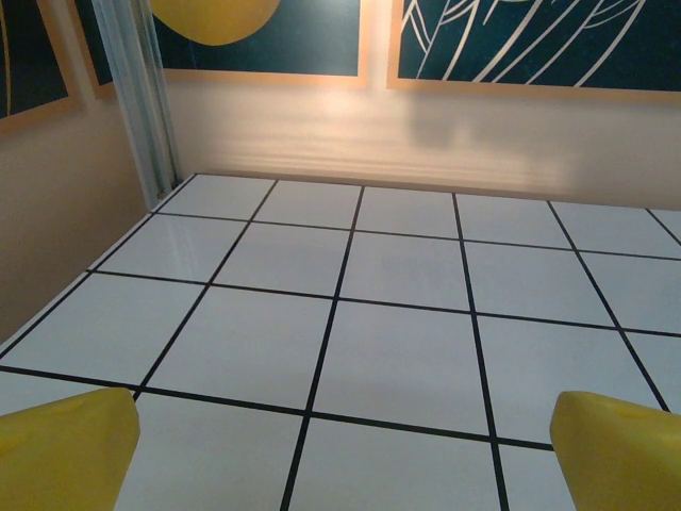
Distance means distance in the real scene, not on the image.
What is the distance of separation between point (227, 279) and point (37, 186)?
0.587 feet

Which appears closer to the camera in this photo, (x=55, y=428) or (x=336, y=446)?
(x=55, y=428)

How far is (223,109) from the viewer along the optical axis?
47.7 centimetres

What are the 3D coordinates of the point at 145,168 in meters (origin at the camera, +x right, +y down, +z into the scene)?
(-0.222, -0.102, 0.480)

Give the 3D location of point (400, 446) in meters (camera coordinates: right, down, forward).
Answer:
(0.032, 0.097, 0.215)

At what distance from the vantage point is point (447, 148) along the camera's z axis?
1.515ft

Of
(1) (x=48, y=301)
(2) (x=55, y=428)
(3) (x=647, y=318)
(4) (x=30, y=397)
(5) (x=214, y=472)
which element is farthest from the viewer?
(1) (x=48, y=301)

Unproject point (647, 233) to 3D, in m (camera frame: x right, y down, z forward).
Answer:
(0.293, -0.023, 0.396)

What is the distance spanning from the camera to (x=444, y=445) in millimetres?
216

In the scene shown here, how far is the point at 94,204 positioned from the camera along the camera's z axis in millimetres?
410

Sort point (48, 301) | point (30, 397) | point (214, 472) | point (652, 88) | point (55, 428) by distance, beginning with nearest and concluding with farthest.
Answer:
point (55, 428) < point (214, 472) < point (30, 397) < point (48, 301) < point (652, 88)

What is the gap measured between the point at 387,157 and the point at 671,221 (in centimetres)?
29.4

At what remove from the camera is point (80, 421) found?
2.99 inches

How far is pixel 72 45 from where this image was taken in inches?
14.79

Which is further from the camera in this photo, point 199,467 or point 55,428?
point 199,467

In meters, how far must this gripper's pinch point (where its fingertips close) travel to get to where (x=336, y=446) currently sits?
0.136

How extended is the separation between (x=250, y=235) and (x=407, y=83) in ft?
0.739

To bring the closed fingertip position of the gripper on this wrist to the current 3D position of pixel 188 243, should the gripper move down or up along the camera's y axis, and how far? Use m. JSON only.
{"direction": "up", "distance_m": 0.047}

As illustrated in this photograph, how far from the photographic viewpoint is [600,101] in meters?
0.414

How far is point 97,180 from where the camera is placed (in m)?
0.415

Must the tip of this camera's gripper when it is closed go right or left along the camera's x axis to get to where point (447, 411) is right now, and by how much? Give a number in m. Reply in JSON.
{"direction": "right", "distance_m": 0.059}

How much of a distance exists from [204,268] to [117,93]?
0.238m

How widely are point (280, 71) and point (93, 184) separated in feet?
0.727

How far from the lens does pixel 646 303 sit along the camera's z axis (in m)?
0.311

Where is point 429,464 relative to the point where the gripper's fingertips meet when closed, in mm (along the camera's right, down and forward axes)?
(44, 68, 114)

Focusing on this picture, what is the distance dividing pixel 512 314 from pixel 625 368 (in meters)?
0.073

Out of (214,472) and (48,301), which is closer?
(214,472)
